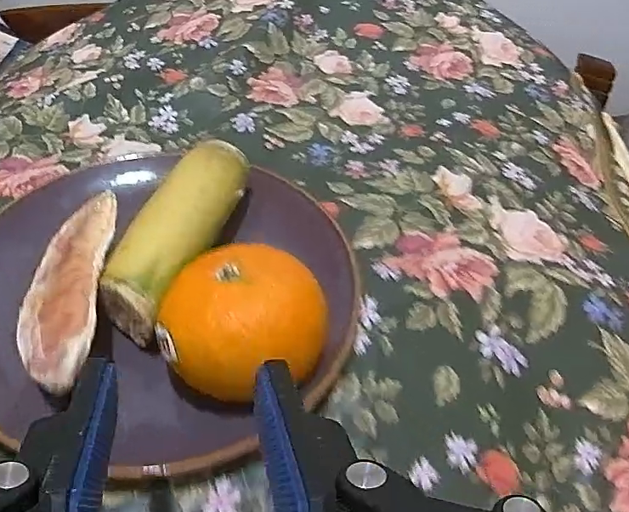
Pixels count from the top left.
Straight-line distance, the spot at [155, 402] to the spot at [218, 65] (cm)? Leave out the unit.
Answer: 30.3
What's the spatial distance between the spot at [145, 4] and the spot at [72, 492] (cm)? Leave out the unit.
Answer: 58.8
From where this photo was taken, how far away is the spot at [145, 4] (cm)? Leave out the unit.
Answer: 53.5
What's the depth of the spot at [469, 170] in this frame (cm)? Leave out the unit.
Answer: 33.8
